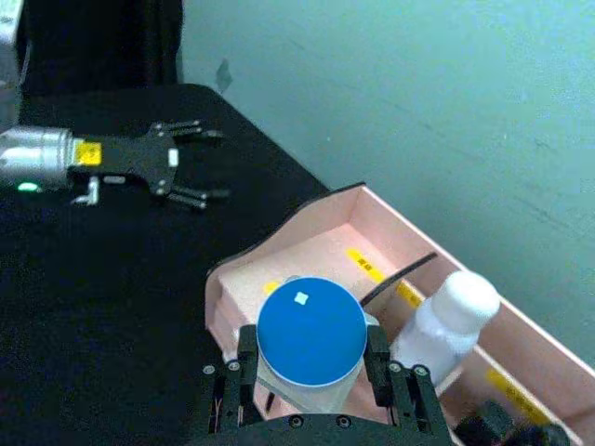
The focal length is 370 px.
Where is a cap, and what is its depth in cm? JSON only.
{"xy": [466, 302], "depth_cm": 22.5}
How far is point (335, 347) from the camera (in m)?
0.15
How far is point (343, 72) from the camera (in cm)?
52.9
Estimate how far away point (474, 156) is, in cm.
41.5
